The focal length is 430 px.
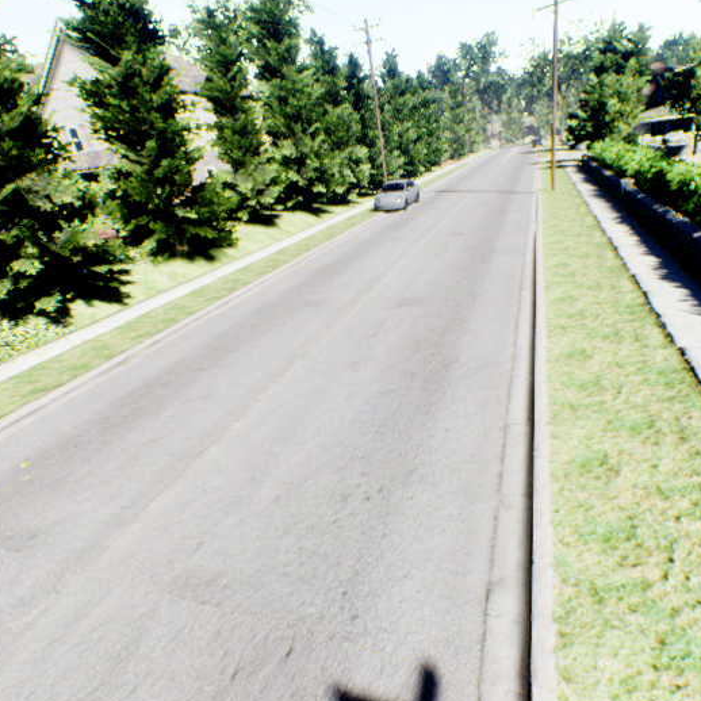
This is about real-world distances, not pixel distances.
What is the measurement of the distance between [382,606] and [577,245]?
40.4 ft

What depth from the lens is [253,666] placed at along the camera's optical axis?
3.60 meters

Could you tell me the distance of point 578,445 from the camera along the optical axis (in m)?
4.95

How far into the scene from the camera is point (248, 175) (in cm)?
2111

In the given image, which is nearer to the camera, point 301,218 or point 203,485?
point 203,485

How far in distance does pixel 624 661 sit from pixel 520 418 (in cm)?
308

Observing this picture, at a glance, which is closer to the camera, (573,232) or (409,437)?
(409,437)

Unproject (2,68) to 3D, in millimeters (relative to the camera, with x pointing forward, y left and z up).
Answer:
(10461, 8145, 6664)

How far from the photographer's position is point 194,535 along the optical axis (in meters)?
4.97

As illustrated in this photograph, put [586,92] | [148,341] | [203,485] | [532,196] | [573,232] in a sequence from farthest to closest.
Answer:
1. [586,92]
2. [532,196]
3. [573,232]
4. [148,341]
5. [203,485]

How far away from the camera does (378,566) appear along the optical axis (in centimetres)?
418

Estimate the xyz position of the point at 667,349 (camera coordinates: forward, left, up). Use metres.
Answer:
(6.47, -5.00, 0.02)

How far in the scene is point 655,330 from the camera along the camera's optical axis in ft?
23.2

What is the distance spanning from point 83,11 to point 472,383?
16.8m

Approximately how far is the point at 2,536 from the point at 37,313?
9.66 metres

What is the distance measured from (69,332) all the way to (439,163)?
5164cm

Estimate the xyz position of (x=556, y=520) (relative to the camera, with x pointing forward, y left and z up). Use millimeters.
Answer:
(4110, -1992, -1620)

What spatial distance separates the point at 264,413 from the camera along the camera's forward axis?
704cm

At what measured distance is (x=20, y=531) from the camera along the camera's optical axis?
556 centimetres

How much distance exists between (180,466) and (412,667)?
13.2 ft

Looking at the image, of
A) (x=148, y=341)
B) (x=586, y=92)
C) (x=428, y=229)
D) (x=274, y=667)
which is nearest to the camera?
(x=274, y=667)

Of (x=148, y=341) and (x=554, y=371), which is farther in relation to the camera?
(x=148, y=341)

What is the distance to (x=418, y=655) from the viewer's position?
3.42 meters
